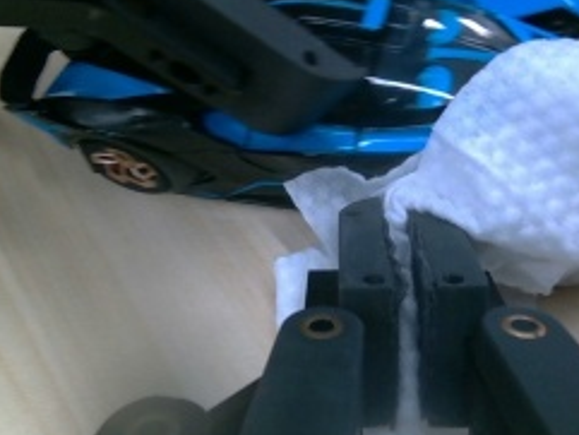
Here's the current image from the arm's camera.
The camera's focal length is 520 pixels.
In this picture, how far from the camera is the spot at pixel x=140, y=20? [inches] Its depth is about 3.5 inches.
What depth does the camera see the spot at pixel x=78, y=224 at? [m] 0.146 metres, roughly.
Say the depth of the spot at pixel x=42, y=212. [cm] It's about 15.1 centimetres away.
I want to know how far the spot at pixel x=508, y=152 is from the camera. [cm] I'd say 7.3 centimetres.
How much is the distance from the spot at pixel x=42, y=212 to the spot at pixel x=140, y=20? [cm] Roughly 8.2 centimetres in a straight line.
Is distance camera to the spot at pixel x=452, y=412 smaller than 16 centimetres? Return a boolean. true
